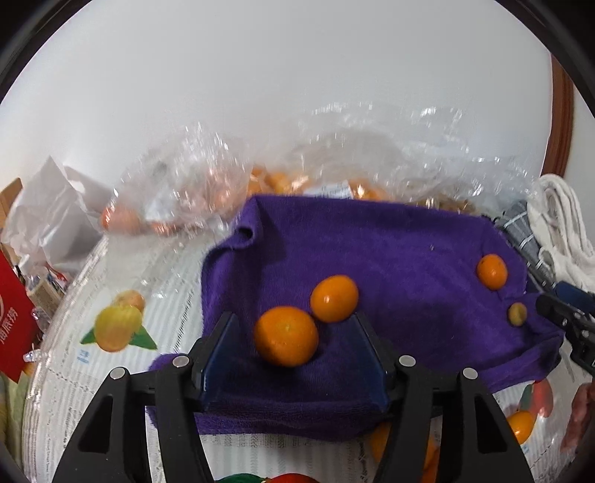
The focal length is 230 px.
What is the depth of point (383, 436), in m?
0.087
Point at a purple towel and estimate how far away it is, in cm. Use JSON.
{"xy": [412, 260], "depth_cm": 21.6}
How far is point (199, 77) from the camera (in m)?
0.235
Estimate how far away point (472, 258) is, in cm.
21.6
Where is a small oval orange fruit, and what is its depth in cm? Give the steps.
Pixel: (333, 299)
Edges: (327, 278), (341, 320)
Size in pixels = √((341 - 327)² + (320 - 278)²) = 44 px
True size ≈ 3.1 cm
Distance = focal length · true size / size in pixels = 230 · 3.1 / 44 = 16.2 cm
